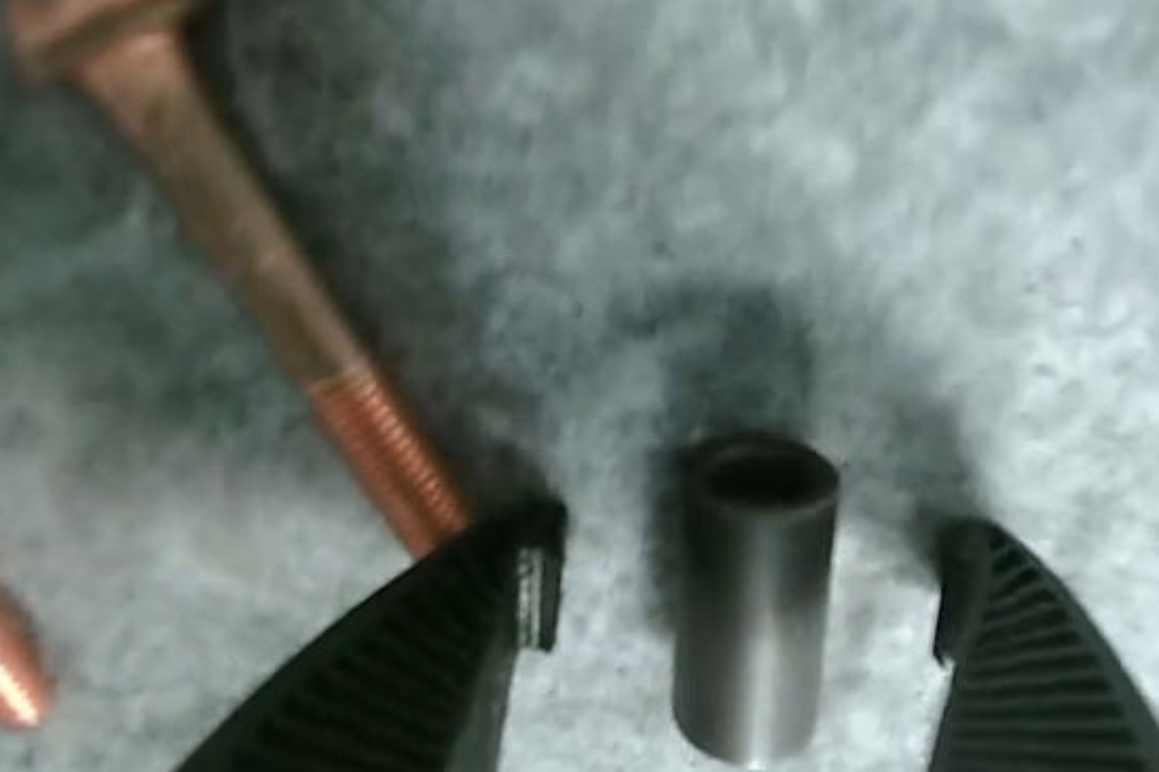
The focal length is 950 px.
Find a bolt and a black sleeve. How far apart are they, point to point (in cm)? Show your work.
Bolt: at (233, 240), depth ~ 10.3 cm
Black sleeve: at (756, 544), depth ~ 10.9 cm
Gap across the image ~ 6.6 cm
Depth gap = 10.9 - 10.3 = 0.6 cm
Total distance = sqrt(gap across the image**2 + depth gap**2) = sqrt(6.6**2 + 0.6**2) = 6.6 cm
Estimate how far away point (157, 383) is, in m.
0.116
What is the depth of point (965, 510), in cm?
12.6
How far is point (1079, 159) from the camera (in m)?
0.107
